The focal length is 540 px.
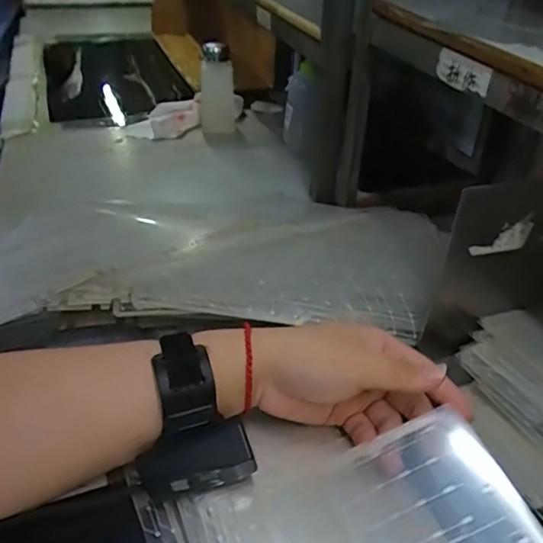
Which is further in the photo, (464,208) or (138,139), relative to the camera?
(138,139)

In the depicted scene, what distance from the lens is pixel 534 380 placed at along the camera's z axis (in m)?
0.410

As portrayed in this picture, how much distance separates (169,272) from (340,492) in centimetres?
22.5

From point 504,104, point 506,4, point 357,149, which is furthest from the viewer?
point 506,4

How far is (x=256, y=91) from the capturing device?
1.108 meters

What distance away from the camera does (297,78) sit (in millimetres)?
822

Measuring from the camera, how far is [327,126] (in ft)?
2.125

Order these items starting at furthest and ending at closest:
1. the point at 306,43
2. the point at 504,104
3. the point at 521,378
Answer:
1. the point at 306,43
2. the point at 521,378
3. the point at 504,104

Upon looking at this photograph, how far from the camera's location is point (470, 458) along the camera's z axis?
0.325 m

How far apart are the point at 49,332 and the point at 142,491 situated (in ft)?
0.532

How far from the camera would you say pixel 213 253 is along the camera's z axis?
49.1 centimetres

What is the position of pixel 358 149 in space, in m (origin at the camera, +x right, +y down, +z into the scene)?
(0.096, -0.136, 0.600)

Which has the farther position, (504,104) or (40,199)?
(40,199)

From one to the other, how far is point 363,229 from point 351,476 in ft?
0.846

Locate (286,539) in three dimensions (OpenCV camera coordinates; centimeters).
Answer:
(0.9, 15.8, 31.7)

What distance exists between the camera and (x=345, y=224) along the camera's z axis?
1.765 feet

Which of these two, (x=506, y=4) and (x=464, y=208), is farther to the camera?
(x=506, y=4)

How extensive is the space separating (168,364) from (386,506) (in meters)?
0.161

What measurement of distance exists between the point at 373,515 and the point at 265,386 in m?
0.104

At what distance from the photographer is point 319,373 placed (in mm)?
350

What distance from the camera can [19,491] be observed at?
0.324 metres

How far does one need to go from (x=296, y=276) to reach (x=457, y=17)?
0.468 metres

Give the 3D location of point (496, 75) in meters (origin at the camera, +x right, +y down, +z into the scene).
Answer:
(0.157, -0.137, 0.377)
